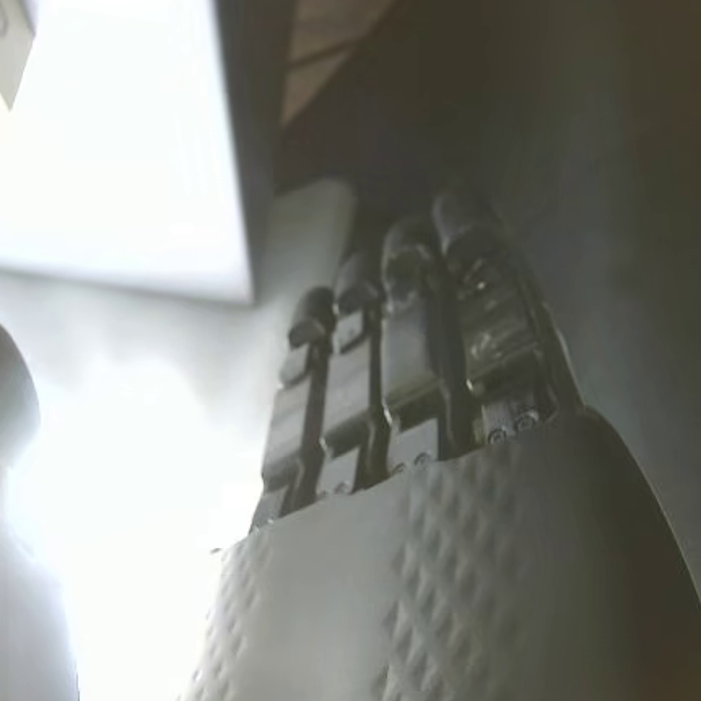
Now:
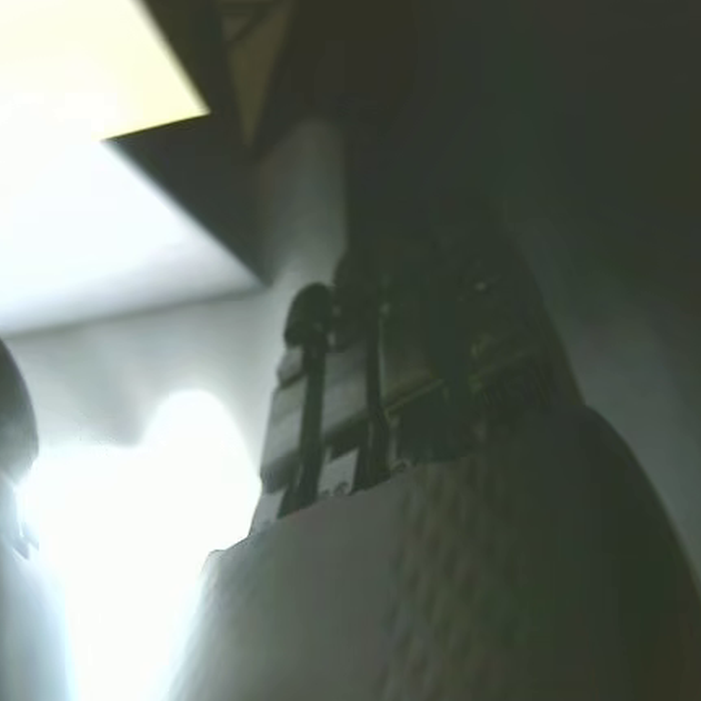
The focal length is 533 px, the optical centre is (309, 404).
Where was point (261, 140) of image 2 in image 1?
[285, 181]
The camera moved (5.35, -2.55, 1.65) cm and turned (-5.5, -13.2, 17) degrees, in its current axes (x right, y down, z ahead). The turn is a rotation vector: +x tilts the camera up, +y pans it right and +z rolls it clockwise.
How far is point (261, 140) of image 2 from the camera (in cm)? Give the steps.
Same point in image 1: (285, 181)
Lens distortion: small
With the camera's turn undone = (285, 181) rotated by (5.5, 13.2, -17) degrees = (333, 118)
Parallax in x = 333 - 261 = 72 px
Pixels from centre = 333 - 309 = 24 px
Depth = (focal length * move right - pixels from centre * move ahead) / parallax = (533 * 5.35 - 24 * 1.65) / 72 = (2851.55 - 39.6) / 72 = 2811.95 / 72 = 39.1 cm
